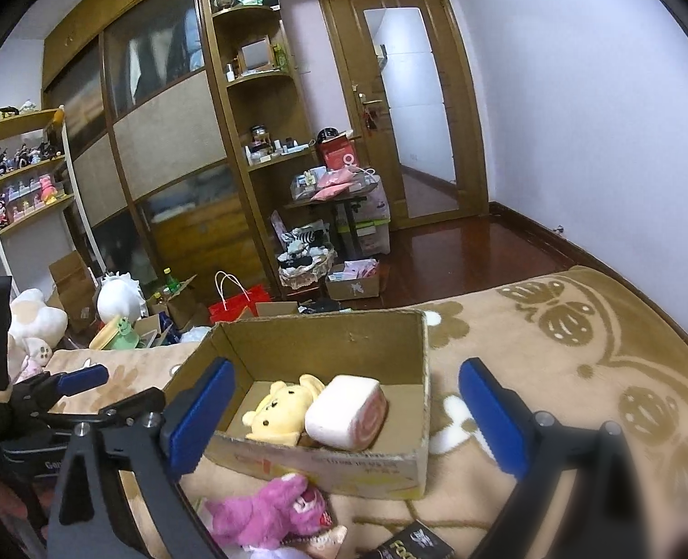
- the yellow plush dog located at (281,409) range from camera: 26 cm
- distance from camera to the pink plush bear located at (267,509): 15 cm
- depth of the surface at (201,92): 97 cm
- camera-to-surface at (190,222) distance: 136 cm
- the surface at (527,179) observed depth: 138 cm
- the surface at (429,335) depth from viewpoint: 36 cm
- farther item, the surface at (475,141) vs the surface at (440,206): the surface at (440,206)
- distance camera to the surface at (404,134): 170 cm
